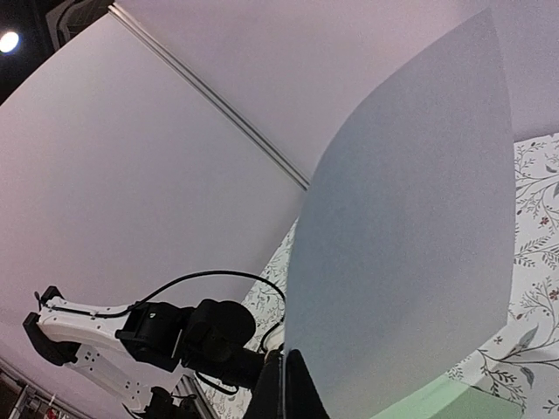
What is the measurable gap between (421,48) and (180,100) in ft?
2.248

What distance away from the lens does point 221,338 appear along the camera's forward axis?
30.9 centimetres

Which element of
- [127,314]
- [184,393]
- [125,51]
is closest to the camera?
[127,314]

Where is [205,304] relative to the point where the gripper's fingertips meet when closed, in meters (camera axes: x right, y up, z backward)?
(-0.088, -0.057, -0.230)

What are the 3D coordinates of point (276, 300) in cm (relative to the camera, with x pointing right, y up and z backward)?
(-1.1, -22.3, -69.8)

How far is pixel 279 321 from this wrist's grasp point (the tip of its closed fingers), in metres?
0.571

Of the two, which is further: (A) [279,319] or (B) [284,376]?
(A) [279,319]

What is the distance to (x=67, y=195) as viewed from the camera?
2.142 feet

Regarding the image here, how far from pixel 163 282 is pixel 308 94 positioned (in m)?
0.623

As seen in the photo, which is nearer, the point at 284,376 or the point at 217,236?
the point at 284,376

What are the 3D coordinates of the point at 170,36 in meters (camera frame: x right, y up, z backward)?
(-0.322, 0.503, -0.732)

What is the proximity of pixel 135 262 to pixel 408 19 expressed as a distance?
2.719 feet

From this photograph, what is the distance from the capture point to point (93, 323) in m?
0.339

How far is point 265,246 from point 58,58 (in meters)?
0.883

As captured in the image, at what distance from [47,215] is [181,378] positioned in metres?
0.602

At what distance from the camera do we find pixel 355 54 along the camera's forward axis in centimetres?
51.2

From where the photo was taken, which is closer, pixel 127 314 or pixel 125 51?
pixel 127 314

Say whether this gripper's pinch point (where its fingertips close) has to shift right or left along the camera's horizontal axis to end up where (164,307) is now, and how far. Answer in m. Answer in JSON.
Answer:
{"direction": "left", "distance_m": 0.156}

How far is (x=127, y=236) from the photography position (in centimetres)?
72.9

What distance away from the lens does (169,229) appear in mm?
789

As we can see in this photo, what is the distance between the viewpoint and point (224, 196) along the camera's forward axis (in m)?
0.880

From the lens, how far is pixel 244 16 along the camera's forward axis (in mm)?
563

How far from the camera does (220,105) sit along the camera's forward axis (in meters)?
0.879

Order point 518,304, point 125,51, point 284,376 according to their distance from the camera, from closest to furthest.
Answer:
point 284,376
point 518,304
point 125,51

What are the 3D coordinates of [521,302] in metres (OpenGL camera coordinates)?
(0.291, -0.114, -0.266)

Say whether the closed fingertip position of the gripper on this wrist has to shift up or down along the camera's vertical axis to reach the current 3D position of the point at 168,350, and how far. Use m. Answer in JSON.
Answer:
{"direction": "down", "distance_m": 0.124}

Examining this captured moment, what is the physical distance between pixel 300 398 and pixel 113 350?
394mm
